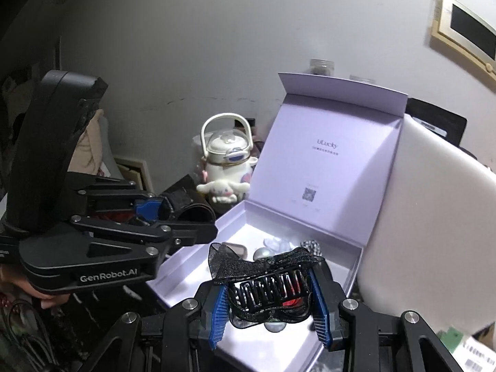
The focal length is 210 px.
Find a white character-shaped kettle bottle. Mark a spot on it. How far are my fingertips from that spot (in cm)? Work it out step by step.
Where the fingertips would meet: at (272, 265), depth: about 12.9 cm
White character-shaped kettle bottle: at (229, 162), depth: about 35.0 cm
Forward = object depth - fingertip depth = 35.0 - 12.9 = 22.1 cm
Right of the fingertips: about -7.1 cm
Down from the fingertips: about -11.3 cm
Straight-line distance = sqrt(forward^2 + right^2 + down^2) = sqrt(22.1^2 + (-7.1)^2 + (-11.3)^2) = 25.8 cm
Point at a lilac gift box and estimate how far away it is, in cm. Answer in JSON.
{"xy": [321, 175], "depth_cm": 32.7}
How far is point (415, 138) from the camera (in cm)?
18.6
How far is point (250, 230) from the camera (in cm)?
39.3
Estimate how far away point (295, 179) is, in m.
0.344
